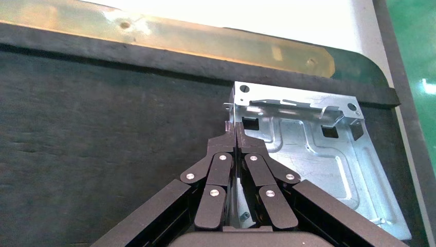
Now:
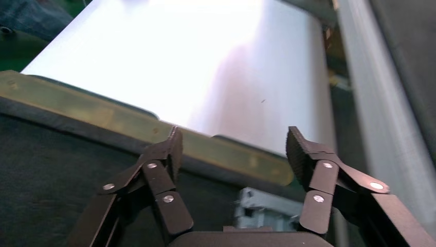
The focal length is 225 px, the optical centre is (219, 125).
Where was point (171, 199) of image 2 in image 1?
on the gripper
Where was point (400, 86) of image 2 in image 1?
out of view
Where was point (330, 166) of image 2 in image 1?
on the gripper
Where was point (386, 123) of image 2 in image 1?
out of view
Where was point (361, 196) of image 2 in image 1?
on the gripper
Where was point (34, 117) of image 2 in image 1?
out of view
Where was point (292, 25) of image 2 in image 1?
out of view
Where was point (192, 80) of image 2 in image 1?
out of view
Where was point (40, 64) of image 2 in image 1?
out of view
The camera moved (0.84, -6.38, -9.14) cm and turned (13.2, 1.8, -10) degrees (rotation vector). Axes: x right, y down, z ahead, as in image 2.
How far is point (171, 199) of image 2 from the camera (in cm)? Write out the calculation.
Match in image 1: it moves with the camera, so can't triangulate
Depth by eye ≈ 8.5 cm
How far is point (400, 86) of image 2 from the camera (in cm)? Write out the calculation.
Match in image 1: out of view, so can't triangulate
Depth by eye ≈ 22.5 cm
